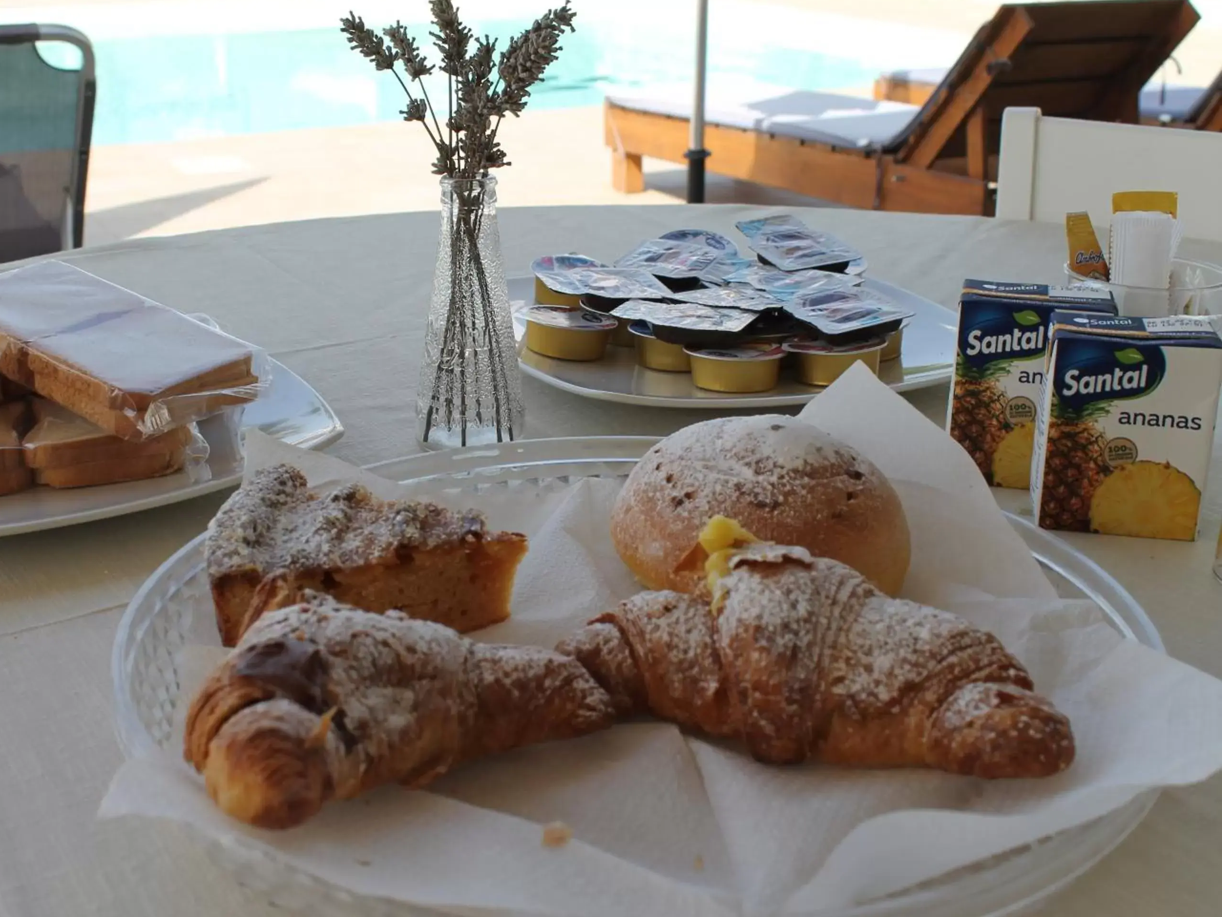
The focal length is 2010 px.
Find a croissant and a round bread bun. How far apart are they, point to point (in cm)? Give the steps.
Croissant: at (823, 672), depth ≈ 63.1 cm
Round bread bun: at (760, 500), depth ≈ 72.1 cm
Difference across the image ≈ 5.2 cm
Depth difference = 72.1 - 63.1 = 9.0 cm
Distance = √(difference across the image² + depth difference²) = √(5.2² + 9.0²) = 10.4 cm
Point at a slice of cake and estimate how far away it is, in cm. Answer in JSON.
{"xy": [355, 553], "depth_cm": 70.1}
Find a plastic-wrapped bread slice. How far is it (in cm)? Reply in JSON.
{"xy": [100, 347], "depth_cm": 86.8}
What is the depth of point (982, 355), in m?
0.823
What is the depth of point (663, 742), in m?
0.644
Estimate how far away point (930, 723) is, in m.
0.618
